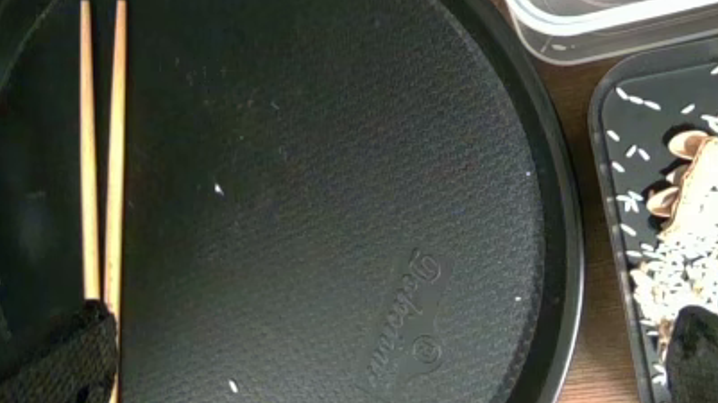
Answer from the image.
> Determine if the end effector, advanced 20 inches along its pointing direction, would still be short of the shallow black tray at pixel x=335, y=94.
no
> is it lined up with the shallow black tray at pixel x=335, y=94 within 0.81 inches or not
no
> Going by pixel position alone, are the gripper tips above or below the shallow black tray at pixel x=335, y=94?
below
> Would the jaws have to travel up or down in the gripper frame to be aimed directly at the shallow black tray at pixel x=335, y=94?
down
